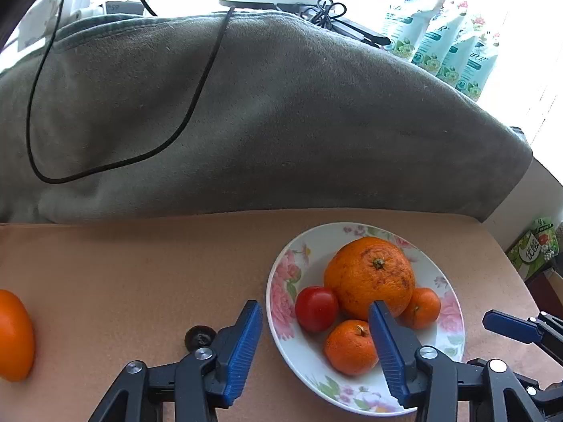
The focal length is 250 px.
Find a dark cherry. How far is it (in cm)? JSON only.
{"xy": [198, 336], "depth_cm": 13.9}
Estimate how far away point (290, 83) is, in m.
0.148
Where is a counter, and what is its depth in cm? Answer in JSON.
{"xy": [120, 272], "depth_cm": 16.2}
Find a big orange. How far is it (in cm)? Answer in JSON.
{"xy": [369, 282], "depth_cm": 16.8}
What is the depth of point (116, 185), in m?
0.155
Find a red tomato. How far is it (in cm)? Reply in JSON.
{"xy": [316, 308], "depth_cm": 16.2}
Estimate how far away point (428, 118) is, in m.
0.206
